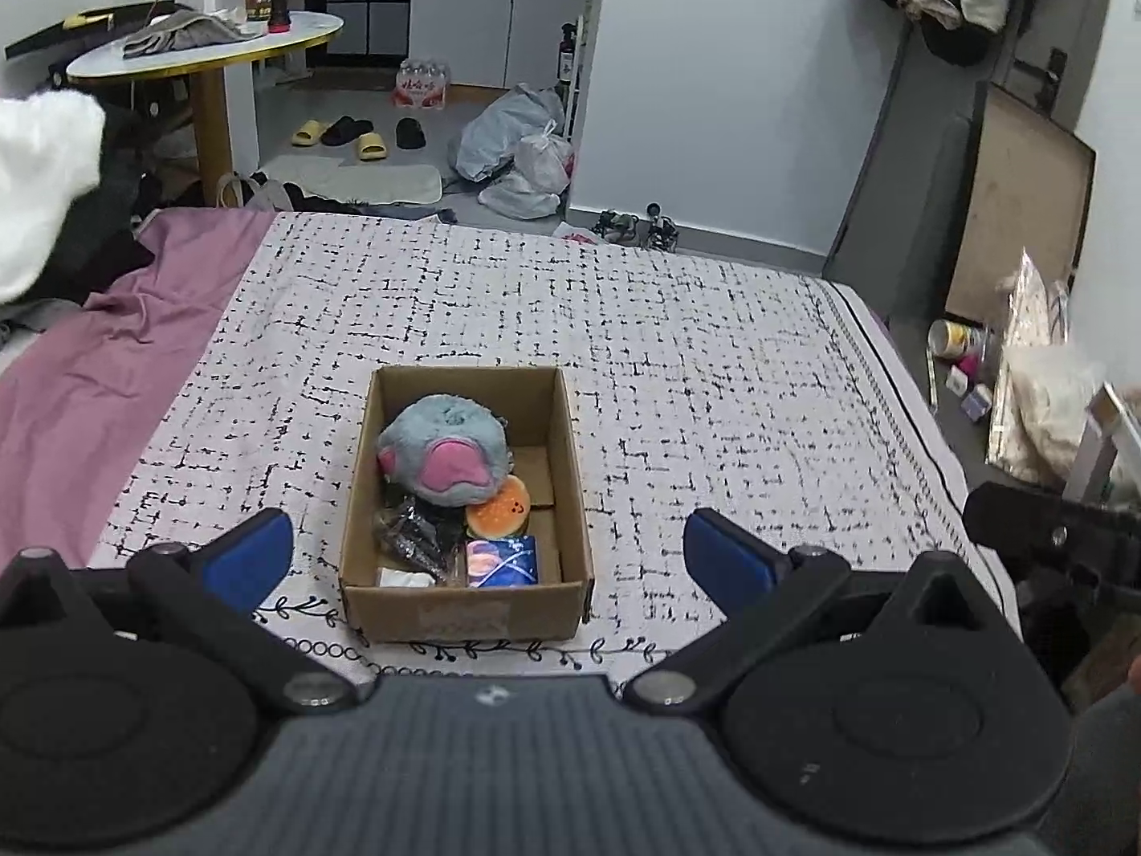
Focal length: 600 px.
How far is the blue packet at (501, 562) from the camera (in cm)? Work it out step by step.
Real span ≈ 5.1 cm
Edge pixels: (467, 566), (536, 559)
Span in the image = sqrt((536 - 467)^2 + (566 - 559)^2) = 69 px
Depth = focal length * real span / span in the image = 600 * 5.1 / 69 = 44.3 cm
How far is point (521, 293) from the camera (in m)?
0.761
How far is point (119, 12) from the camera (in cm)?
114.2
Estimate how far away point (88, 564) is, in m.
0.413
